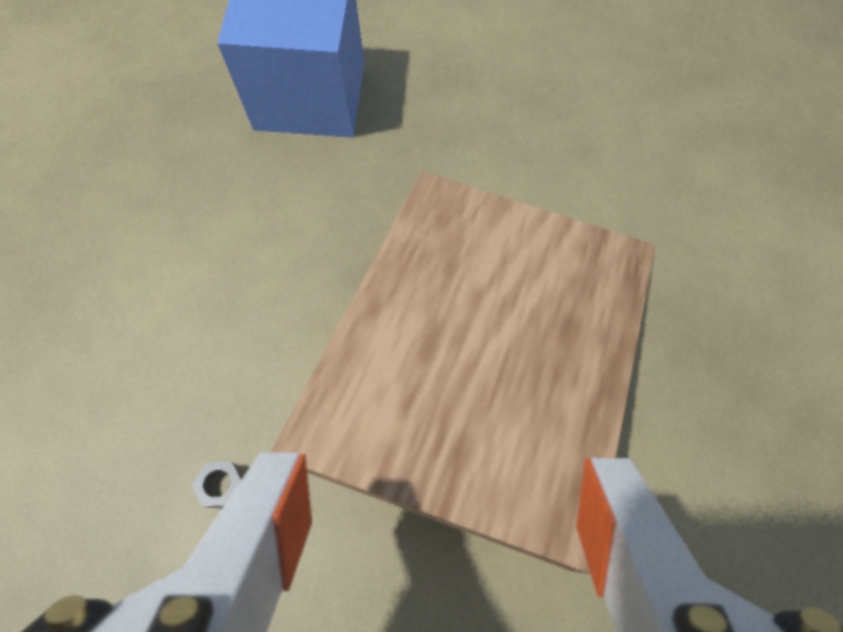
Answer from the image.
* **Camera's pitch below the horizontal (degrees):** 66
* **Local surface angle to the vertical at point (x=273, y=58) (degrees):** 0
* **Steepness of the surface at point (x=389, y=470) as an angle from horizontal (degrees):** 10
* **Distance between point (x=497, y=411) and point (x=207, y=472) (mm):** 89
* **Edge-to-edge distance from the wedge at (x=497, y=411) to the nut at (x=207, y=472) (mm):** 13
